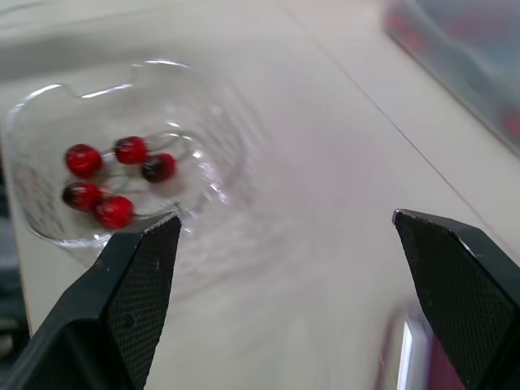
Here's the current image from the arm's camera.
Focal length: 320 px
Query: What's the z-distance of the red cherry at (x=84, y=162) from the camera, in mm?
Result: The red cherry at (x=84, y=162) has a depth from the camera of 280 millimetres.
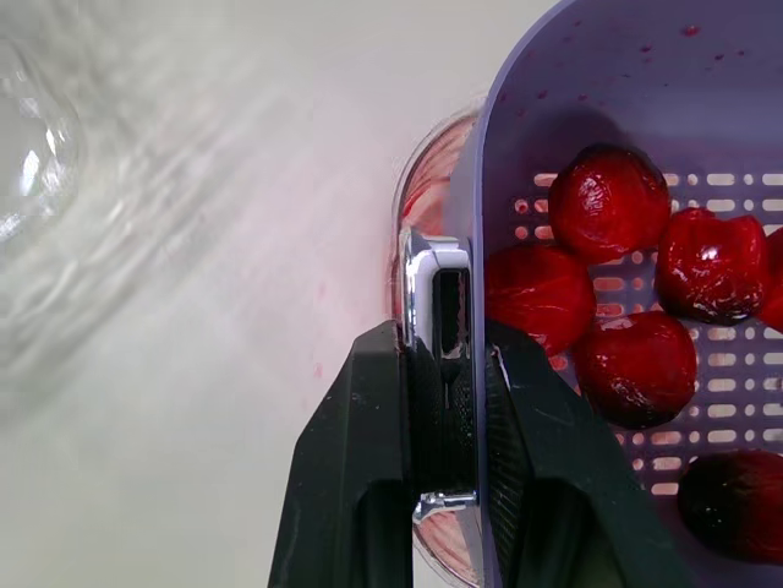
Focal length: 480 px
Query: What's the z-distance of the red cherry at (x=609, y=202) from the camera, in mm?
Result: The red cherry at (x=609, y=202) has a depth from the camera of 130 millimetres.
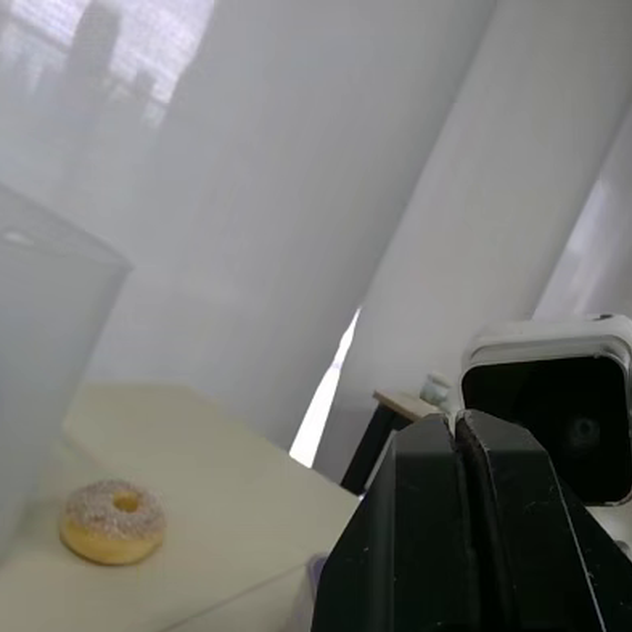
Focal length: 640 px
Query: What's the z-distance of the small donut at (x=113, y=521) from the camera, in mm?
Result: The small donut at (x=113, y=521) has a depth from the camera of 467 millimetres.
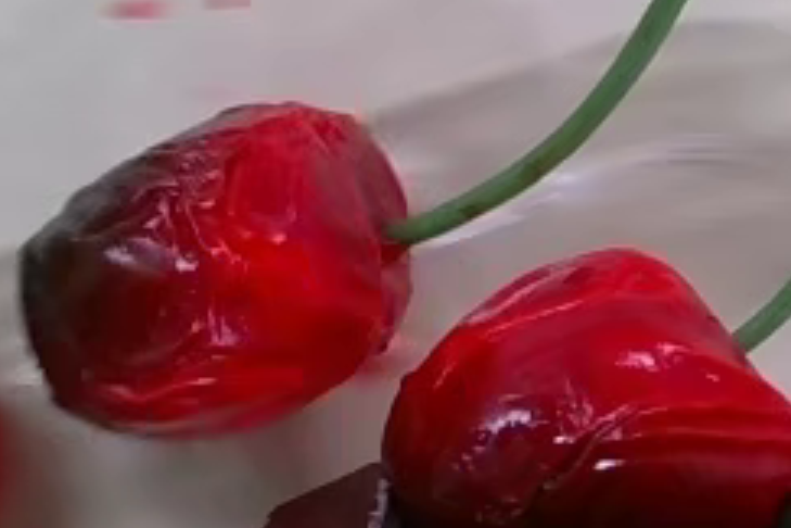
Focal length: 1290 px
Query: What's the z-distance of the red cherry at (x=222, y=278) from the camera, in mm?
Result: The red cherry at (x=222, y=278) has a depth from the camera of 91 millimetres.
